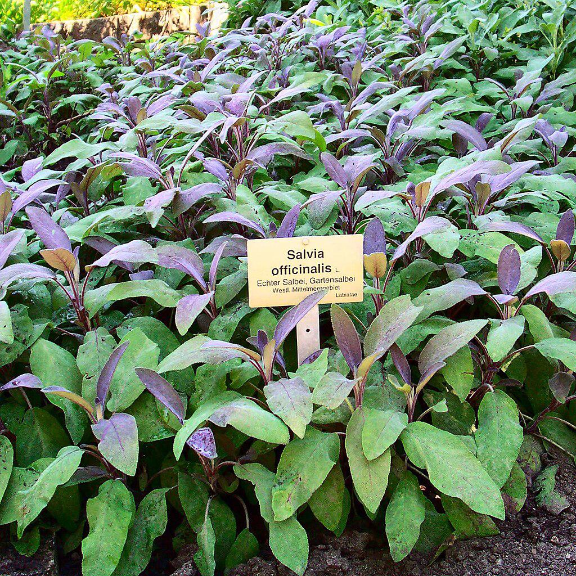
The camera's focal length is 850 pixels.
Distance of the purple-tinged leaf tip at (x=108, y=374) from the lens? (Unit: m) 0.787 meters.
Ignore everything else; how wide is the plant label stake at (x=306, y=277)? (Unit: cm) 11.4 centimeters.
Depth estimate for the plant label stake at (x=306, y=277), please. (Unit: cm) 83.1 centimeters.
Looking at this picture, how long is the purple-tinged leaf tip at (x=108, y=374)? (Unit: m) 0.063 meters.
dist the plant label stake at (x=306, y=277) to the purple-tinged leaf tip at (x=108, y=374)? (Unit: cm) 21.1 centimeters.
